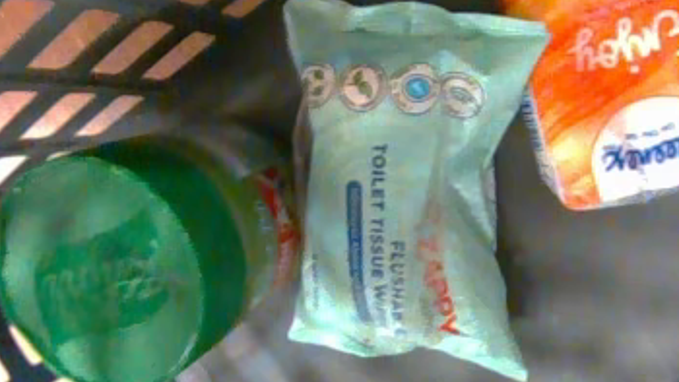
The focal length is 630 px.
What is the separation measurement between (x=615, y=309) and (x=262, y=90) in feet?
0.477

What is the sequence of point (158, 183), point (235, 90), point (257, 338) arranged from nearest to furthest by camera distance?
point (158, 183) → point (235, 90) → point (257, 338)

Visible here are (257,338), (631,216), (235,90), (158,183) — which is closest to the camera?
(158,183)

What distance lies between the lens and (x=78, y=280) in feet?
0.570

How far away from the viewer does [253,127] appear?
0.233 metres

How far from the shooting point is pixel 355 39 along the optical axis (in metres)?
0.186

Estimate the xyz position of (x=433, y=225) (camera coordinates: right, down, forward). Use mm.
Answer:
(30, 11, 197)

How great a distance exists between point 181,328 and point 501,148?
11.5cm

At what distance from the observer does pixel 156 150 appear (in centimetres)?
17.8

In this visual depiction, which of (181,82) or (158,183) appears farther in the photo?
(181,82)

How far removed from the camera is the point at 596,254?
207 mm

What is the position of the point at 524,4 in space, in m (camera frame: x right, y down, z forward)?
(0.054, -0.054, 0.180)

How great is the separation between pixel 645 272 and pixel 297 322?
0.401ft

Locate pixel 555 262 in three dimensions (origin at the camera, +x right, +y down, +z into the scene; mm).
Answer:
(74, 25, 213)

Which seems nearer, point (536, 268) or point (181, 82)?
point (536, 268)

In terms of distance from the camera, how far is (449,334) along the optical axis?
0.201 m

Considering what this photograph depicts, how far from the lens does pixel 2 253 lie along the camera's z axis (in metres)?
0.177

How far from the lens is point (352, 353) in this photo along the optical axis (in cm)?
24.5

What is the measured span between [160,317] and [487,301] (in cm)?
10.2

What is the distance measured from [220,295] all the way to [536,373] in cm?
12.2

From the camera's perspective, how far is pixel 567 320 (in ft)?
0.708

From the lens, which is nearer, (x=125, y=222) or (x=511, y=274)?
(x=125, y=222)

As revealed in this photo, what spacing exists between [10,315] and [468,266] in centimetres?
13.6
